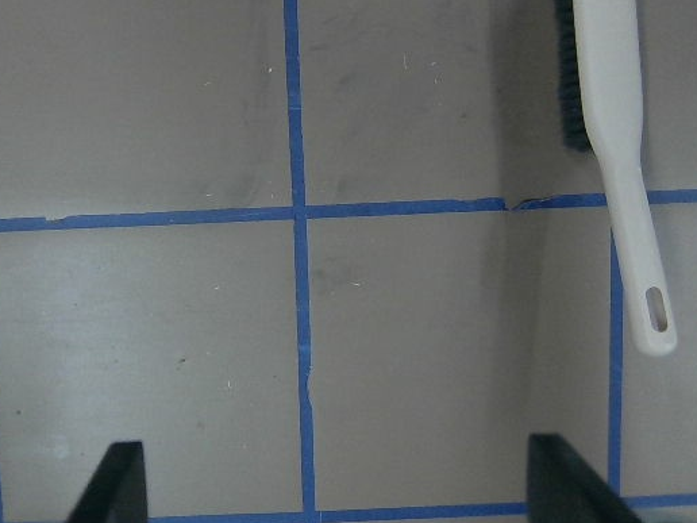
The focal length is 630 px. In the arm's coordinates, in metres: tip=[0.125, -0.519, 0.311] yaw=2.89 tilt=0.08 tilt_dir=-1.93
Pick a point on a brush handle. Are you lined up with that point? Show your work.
Brush handle: pixel (647, 297)
Where the gripper would land: (302, 293)
Gap right in the picture ~ 0.218 m
Gap up in the picture ~ 0.001 m
Picture right, in the arm's axes = (cos(yaw), sin(yaw)) = (cos(2.89), sin(2.89)) = (-0.969, 0.249)
Picture up, in the arm's axes = (-sin(yaw), cos(yaw)) = (-0.249, -0.969)
Move = gap right * picture right + gap up * picture up = 0.218 * (-0.969, 0.249) + 0.001 * (-0.249, -0.969) = (-0.211, 0.053) m
Goal = tip + move = (0.125, -0.519) + (-0.211, 0.053) = (-0.086, -0.466) m
Distance to move = sqrt((-0.211)**2 + 0.053**2) = 0.218 m
Lined up (within 0.02 m)? 0.218 >= 0.02, so no
